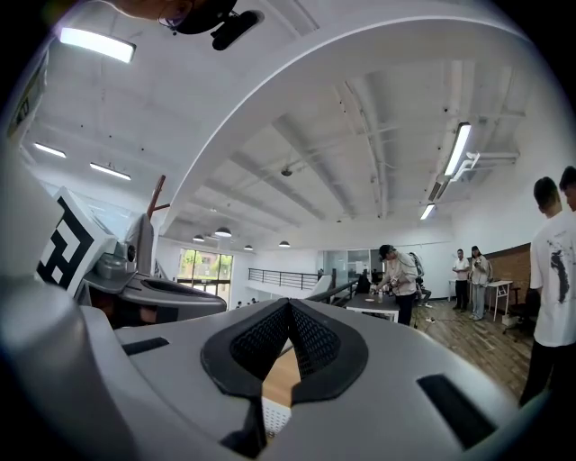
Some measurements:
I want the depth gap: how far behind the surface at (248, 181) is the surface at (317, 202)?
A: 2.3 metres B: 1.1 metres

B: 1.1 metres

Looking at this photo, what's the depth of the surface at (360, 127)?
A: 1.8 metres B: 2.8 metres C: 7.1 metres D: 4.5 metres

A: 1.8 metres

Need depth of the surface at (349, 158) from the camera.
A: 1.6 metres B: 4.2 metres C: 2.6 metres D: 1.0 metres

C: 2.6 metres

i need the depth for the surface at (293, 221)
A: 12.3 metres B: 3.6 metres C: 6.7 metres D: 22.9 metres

C: 6.7 metres

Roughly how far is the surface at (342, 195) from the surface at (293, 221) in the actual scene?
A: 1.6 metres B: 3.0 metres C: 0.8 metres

B: 3.0 metres

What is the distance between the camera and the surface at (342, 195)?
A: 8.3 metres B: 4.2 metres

B: 4.2 metres

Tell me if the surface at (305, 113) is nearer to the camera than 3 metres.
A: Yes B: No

A: Yes

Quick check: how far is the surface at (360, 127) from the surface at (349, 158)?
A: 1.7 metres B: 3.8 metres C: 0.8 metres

C: 0.8 metres

